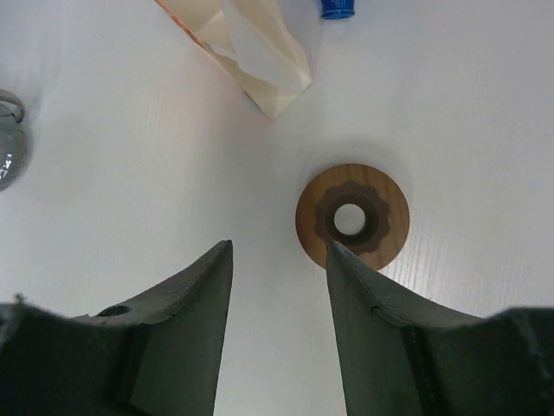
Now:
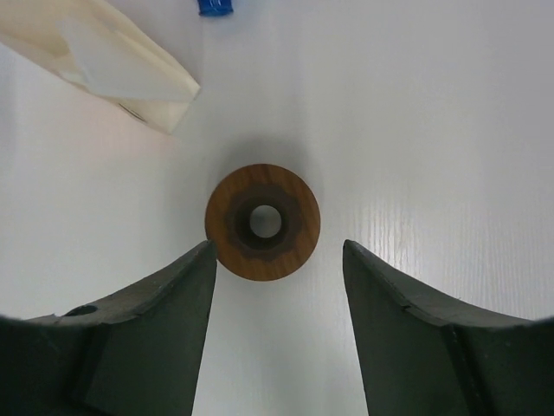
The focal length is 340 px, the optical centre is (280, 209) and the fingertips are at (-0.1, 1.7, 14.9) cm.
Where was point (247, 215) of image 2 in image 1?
[334, 210]
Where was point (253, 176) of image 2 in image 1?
[351, 174]
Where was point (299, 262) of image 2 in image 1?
[381, 264]
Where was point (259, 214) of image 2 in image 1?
[344, 212]
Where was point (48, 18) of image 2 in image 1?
out of view
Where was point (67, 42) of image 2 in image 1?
[226, 23]
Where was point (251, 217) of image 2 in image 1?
[336, 213]
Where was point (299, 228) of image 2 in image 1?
[386, 232]
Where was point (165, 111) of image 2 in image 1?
[274, 97]
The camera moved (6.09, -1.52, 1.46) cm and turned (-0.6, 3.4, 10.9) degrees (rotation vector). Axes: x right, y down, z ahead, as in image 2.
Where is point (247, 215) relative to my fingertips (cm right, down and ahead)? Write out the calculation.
Match in image 1: (334, 210)
Lens distortion: small
With the camera's turn undone = (334, 210) rotated by (0.6, -3.4, -10.9) degrees = (312, 198)
Shift in x = 312 - 247 = 65 px
Pixels from centre = 312 - 280 = 32 px
Depth = (focal length * move right - pixels from centre * move ahead) / shift = (340 * 6.09 - 32 * 1.46) / 65 = (2070.6 - 46.72) / 65 = 2023.88 / 65 = 31.1 cm
Right of the camera = (x - centre x) * depth / focal length = (247 - 280) * 31.1 / 340 = -3.0 cm
Down from the camera = (y - centre y) * depth / focal length = (215 - 209) * 31.1 / 340 = 0.5 cm
From the fingertips = (right, down, depth) - fingertips = (-3.0, 0.5, 31.1) - (-0.1, 1.7, 14.9) = (-2.9, -1.2, 16.2) cm
Between the fingers? no
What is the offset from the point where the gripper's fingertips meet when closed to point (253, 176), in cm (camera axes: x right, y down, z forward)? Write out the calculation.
Match in image 1: (351, 174)
Lens distortion: small
With the camera's turn undone = (351, 174) rotated by (0.6, -3.4, -10.9) degrees = (322, 160)
Shift in x = 322 - 253 = 69 px
Pixels from centre = 322 - 280 = 42 px
Depth = (focal length * move right - pixels from centre * move ahead) / shift = (340 * 6.09 - 42 * 1.46) / 69 = (2070.6 - 61.32) / 69 = 2009.28 / 69 = 29.1 cm
Right of the camera = (x - centre x) * depth / focal length = (253 - 280) * 29.1 / 340 = -2.3 cm
Down from the camera = (y - centre y) * depth / focal length = (176 - 209) * 29.1 / 340 = -2.8 cm
From the fingertips = (right, down, depth) - fingertips = (-2.3, -2.8, 29.1) - (-0.1, 1.7, 14.9) = (-2.2, -4.5, 14.2) cm
Between the fingers? no
